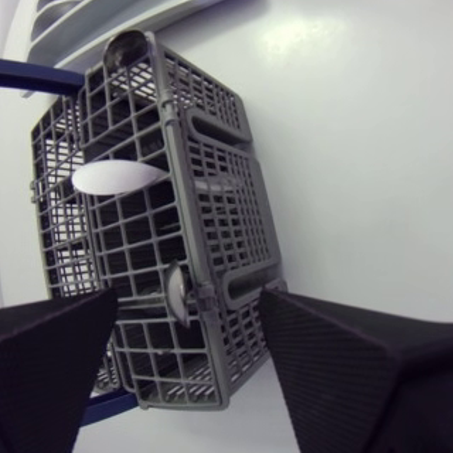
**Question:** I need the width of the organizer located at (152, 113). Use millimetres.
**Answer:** ~180 mm

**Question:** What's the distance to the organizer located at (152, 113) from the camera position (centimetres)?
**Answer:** ~17.6 cm

